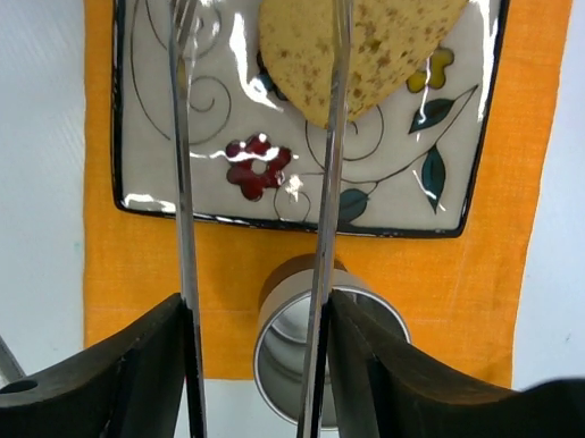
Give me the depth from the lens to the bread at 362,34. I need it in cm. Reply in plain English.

The bread at 362,34 sits about 23.9 cm away.

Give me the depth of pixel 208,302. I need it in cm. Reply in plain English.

Pixel 208,302 sits about 28.1 cm away.

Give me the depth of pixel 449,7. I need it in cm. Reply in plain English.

Pixel 449,7 sits about 24.0 cm away.

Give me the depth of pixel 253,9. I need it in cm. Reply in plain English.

Pixel 253,9 sits about 25.3 cm away.

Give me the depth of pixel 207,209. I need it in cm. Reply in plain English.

Pixel 207,209 sits about 25.9 cm away.

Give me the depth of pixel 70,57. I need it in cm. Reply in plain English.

Pixel 70,57 sits about 25.5 cm away.

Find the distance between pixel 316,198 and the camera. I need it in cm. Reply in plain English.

It's 26.8 cm away.

